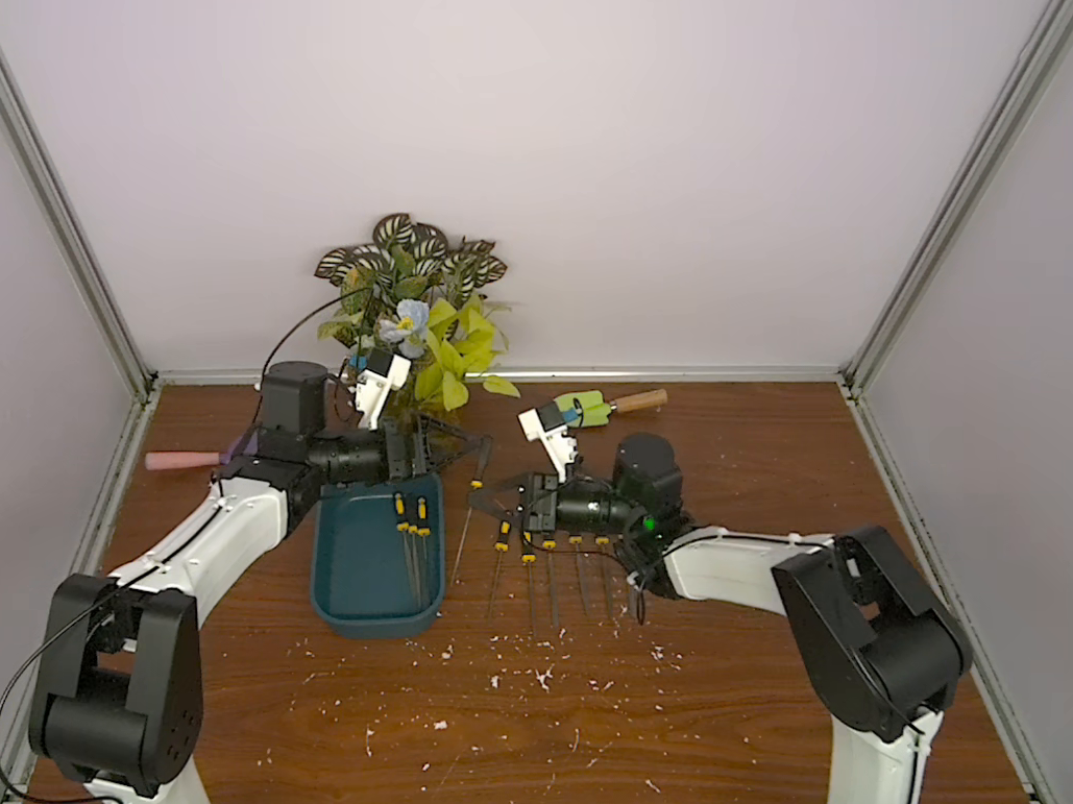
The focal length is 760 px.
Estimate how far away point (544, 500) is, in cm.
79.9
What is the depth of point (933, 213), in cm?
103.8
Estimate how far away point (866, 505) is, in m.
1.086
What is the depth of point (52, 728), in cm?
48.8
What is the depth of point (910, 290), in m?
1.106
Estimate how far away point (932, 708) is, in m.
0.554
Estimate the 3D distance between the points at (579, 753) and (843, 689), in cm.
39.0
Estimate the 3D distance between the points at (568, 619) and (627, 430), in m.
0.351
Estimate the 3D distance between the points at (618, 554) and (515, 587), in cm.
24.2
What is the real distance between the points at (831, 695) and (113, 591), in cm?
51.4
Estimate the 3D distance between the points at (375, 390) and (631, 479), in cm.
28.4
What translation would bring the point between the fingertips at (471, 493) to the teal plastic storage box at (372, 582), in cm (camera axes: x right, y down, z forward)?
-12.8, 12.6, 14.1
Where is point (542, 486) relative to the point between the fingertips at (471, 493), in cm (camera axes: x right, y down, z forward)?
7.7, -1.0, -3.0
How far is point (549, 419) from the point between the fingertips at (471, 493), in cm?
12.1
